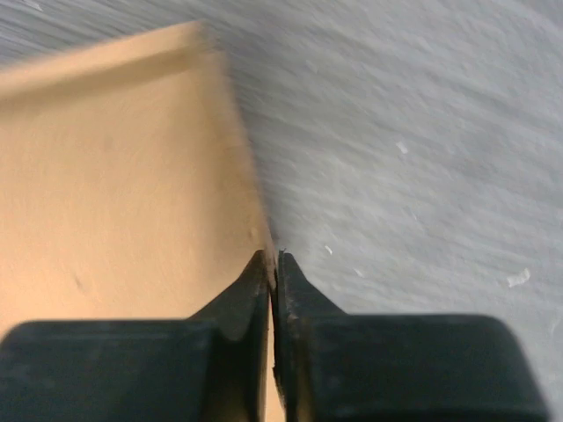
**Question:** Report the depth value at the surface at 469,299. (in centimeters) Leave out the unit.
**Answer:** 18.4

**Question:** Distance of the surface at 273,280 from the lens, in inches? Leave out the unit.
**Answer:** 4.4

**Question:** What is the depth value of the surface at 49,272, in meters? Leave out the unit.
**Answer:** 0.155

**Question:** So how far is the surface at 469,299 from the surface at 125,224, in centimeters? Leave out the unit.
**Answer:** 17.8

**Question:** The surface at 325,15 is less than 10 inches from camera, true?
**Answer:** Yep

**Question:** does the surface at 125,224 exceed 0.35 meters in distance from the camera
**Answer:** Nope

